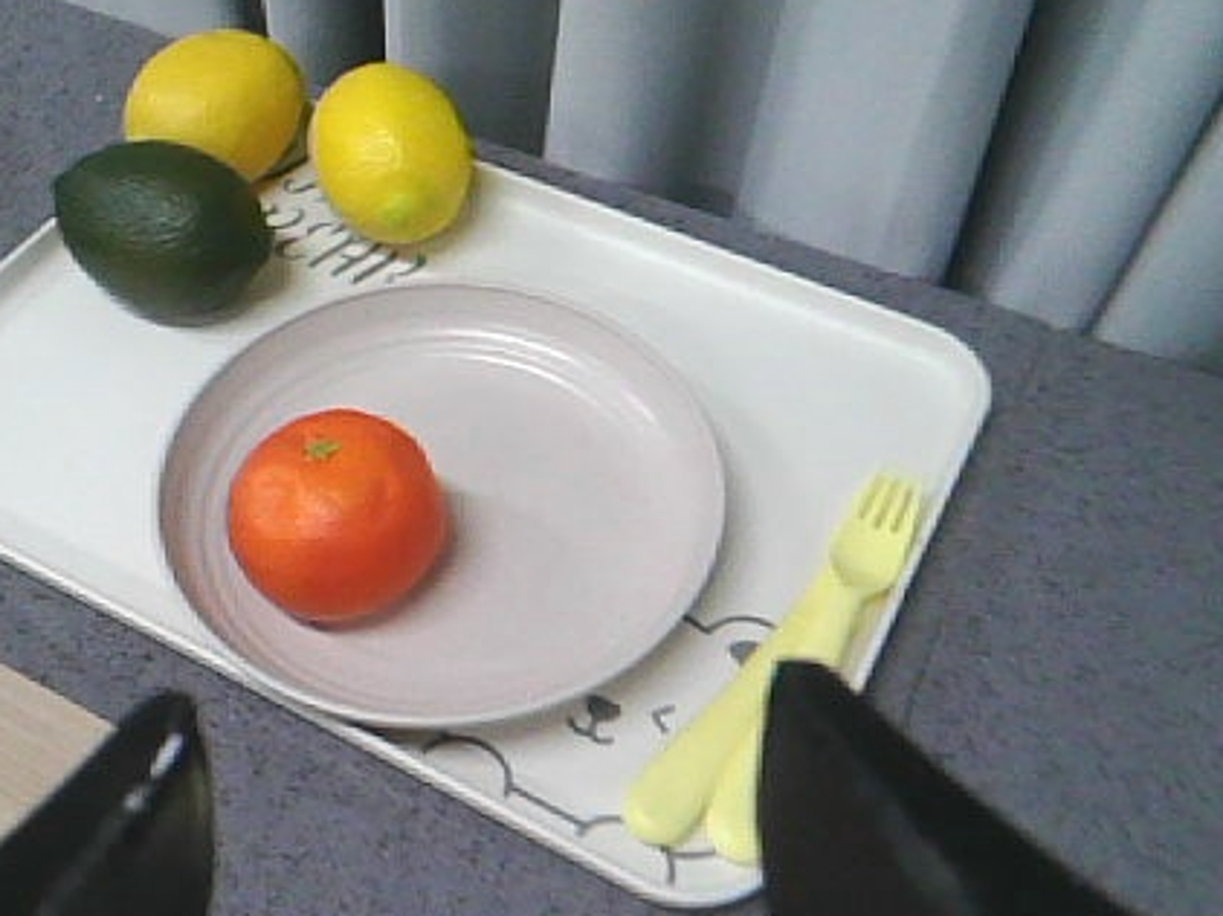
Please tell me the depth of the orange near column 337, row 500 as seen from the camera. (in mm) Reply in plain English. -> From the viewpoint of this photo, the orange near column 337, row 500 is 450 mm away.
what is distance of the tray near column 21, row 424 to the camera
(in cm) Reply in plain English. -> In camera coordinates, the tray near column 21, row 424 has a depth of 54.9 cm.
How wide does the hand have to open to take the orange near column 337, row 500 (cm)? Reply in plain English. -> The breadth of the orange near column 337, row 500 is about 6.9 cm.
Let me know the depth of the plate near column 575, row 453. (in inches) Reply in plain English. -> The plate near column 575, row 453 has a depth from the camera of 21.3 in.
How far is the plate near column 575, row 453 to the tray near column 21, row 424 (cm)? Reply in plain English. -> The Euclidean distance from the plate near column 575, row 453 to the tray near column 21, row 424 measures 21.2 cm.
